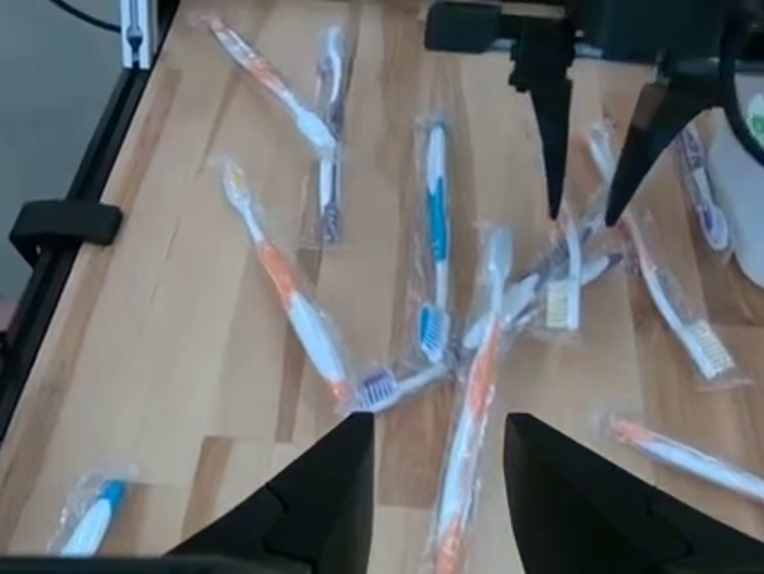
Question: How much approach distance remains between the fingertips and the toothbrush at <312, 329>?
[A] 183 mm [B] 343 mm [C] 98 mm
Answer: [A]

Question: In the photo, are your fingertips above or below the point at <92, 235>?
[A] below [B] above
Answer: [A]

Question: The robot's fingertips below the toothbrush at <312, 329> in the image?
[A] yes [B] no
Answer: [A]

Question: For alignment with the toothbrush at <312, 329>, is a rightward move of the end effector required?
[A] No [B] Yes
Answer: [A]

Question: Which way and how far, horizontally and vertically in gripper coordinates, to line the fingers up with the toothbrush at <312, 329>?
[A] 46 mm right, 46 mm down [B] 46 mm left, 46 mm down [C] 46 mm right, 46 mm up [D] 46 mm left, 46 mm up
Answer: [B]

